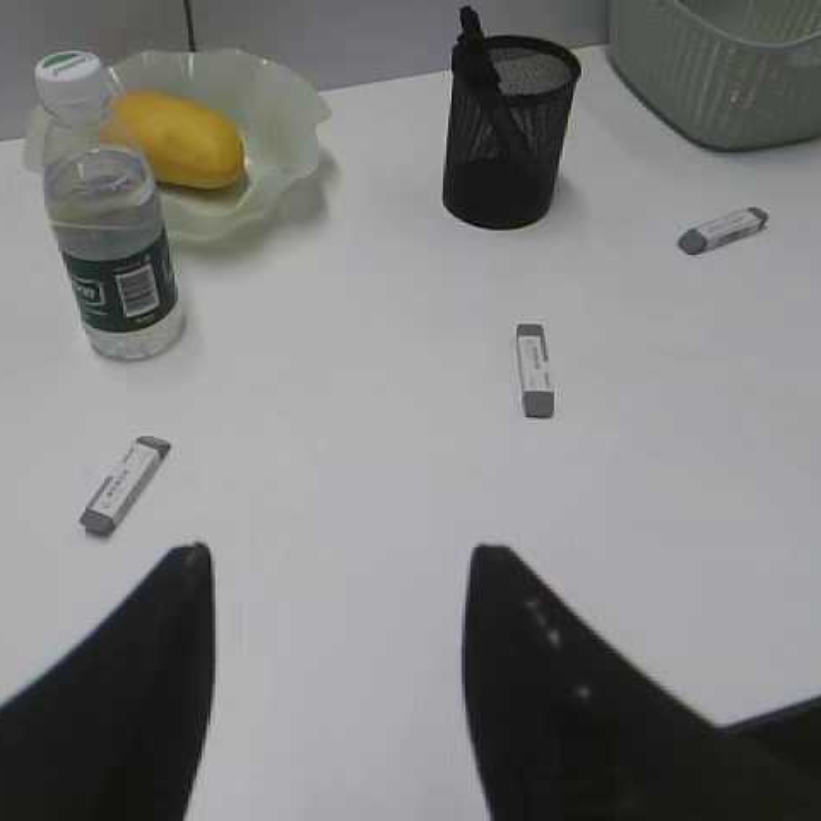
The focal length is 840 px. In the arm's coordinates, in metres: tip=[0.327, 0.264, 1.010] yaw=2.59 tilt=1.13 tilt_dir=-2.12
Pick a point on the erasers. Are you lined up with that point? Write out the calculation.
Erasers: at (125, 484)
Where the gripper would land if lowered vertically: below the picture
Offset right in the picture ≈ -0.104 m
Offset up in the picture ≈ 0.198 m
Picture right, in the arm's axes = (cos(yaw), sin(yaw)) = (cos(2.59), sin(2.59)) = (-0.852, 0.524)
Picture up, in the arm's axes = (-sin(yaw), cos(yaw)) = (-0.524, -0.852)
Move = offset right × picture right + offset up × picture up = -0.104 × (-0.852, 0.524) + 0.198 × (-0.524, -0.852) = (-0.015, -0.223) m
Goal = tip + move = (0.327, 0.264) + (-0.015, -0.223) = (0.312, 0.041) m
Distance to move = √((-0.015)² + (-0.223)²) = 0.224 m
Lined up (within 0.02 m)? 0.224 ≥ 0.02, so no
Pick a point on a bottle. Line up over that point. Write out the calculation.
Bottle: at (115, 240)
Where the gripper would land if lowered vertically: below the picture
Offset right in the picture ≈ -0.112 m
Offset up in the picture ≈ 0.299 m
Picture right, in the arm's axes = (cos(yaw), sin(yaw)) = (cos(2.59), sin(2.59)) = (-0.852, 0.524)
Picture up, in the arm's axes = (-sin(yaw), cos(yaw)) = (-0.524, -0.852)
Move = offset right × picture right + offset up × picture up = -0.112 × (-0.852, 0.524) + 0.299 × (-0.524, -0.852) = (-0.061, -0.313) m
Goal = tip + move = (0.327, 0.264) + (-0.061, -0.313) = (0.266, -0.049) m
Distance to move = √((-0.061)² + (-0.313)²) = 0.319 m
Already lined up (within 0.02 m)? 0.319 ≥ 0.02, so no
